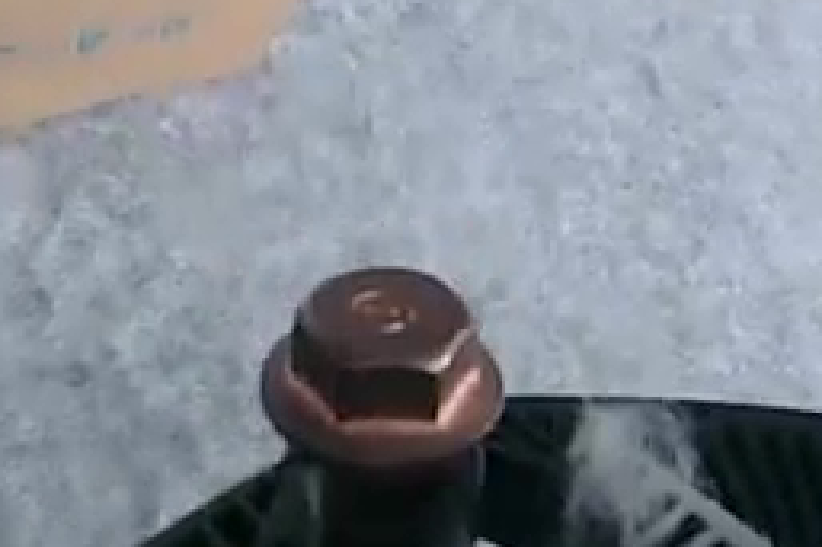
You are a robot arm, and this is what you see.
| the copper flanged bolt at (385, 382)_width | 0.02 meters |
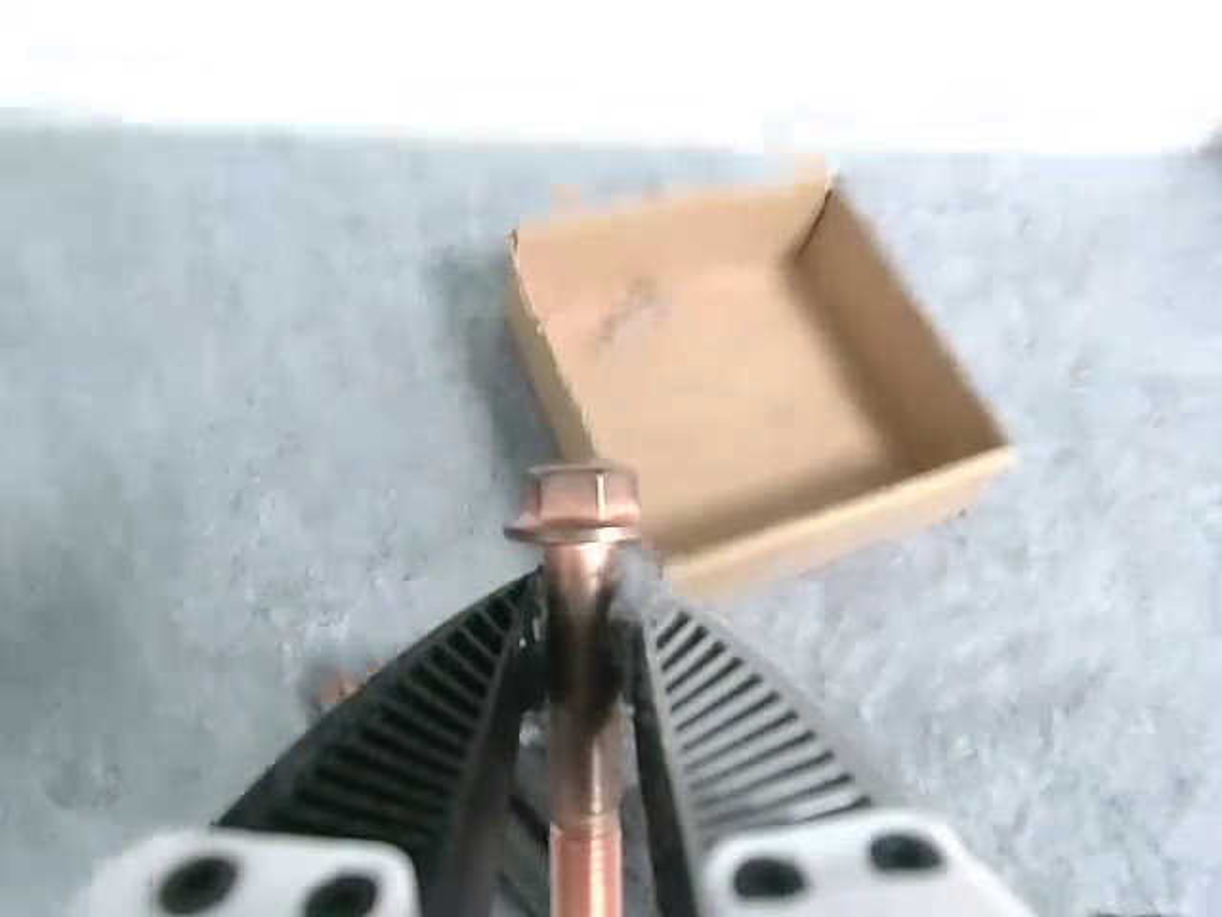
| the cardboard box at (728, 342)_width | 0.16 meters |
